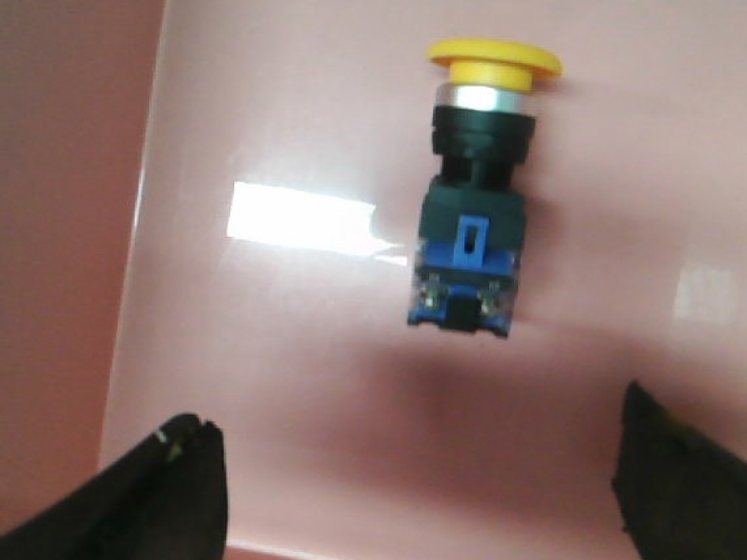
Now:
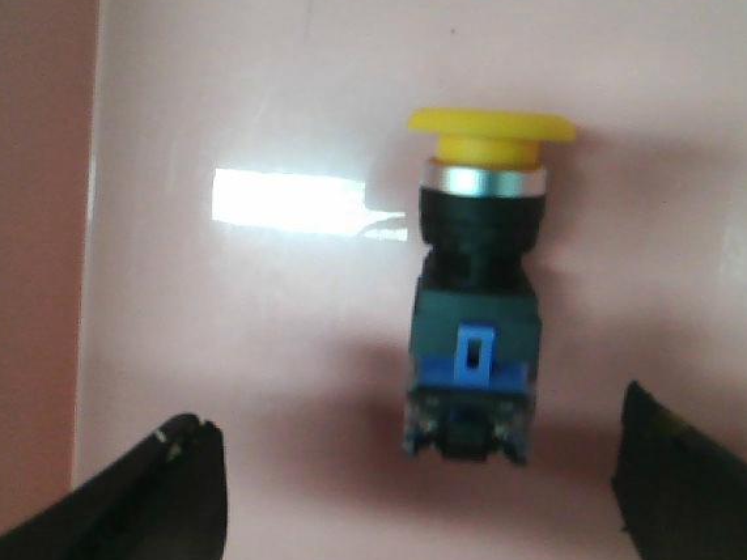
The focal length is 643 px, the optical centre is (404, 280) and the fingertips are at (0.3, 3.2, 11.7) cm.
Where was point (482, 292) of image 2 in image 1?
[480, 190]
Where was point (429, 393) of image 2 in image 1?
[432, 271]
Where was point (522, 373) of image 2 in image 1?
[509, 260]
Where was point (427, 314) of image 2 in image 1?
[434, 205]
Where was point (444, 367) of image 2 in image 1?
[445, 251]
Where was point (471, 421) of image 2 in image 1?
[465, 298]
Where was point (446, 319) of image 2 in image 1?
[450, 210]
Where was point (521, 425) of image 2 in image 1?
[506, 308]
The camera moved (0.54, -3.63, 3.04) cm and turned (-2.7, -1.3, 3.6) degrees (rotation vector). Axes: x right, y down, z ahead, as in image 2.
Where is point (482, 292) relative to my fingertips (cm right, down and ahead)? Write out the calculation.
Match in image 1: (480, 190)
Lens distortion: small
Corrected for the turn = (480, 190) rotated by (2.7, 1.3, -3.6) degrees = (489, 153)
Parallax in y = 153 - 292 = -139 px
Pixels from centre = 153 - 280 = -127 px
Depth = (focal length × move down - pixels from centre × move ahead) / parallax = (643 × (-3.63) - (-127) × 3.04) / (-139) = (-2334.09 - (-386.08)) / (-139) = -1948.01 / (-139) = 14.0 cm
Right of the camera = (x - centre x) × depth / focal length = (482 - 404) × 14.0 / 643 = 1.7 cm
Down from the camera = (y - centre y) × depth / focal length = (292 - 280) × 14.0 / 643 = 0.3 cm
Offset = (right, down, depth) - fingertips = (1.7, 0.3, 14.0) - (0.3, 3.2, 11.7) = (1.4, -2.9, 2.3) cm
Between the fingers? no
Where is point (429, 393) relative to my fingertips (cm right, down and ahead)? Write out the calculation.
Match in image 1: (432, 271)
Lens distortion: small
Corrected for the turn = (432, 271) rotated by (2.7, 1.3, -3.6) degrees = (445, 238)
Parallax in y = 238 - 393 = -155 px
Pixels from centre = 238 - 280 = -42 px
Depth = (focal length × move down - pixels from centre × move ahead) / parallax = (643 × (-3.63) - (-42) × 3.04) / (-155) = (-2334.09 - (-127.68)) / (-155) = -2206.41 / (-155) = 14.2 cm
Right of the camera = (x - centre x) × depth / focal length = (429 - 404) × 14.2 / 643 = 0.6 cm
Down from the camera = (y - centre y) × depth / focal length = (393 - 280) × 14.2 / 643 = 2.5 cm
Offset = (right, down, depth) - fingertips = (0.6, 2.5, 14.2) - (0.3, 3.2, 11.7) = (0.3, -0.7, 2.5) cm
Between the fingers? no
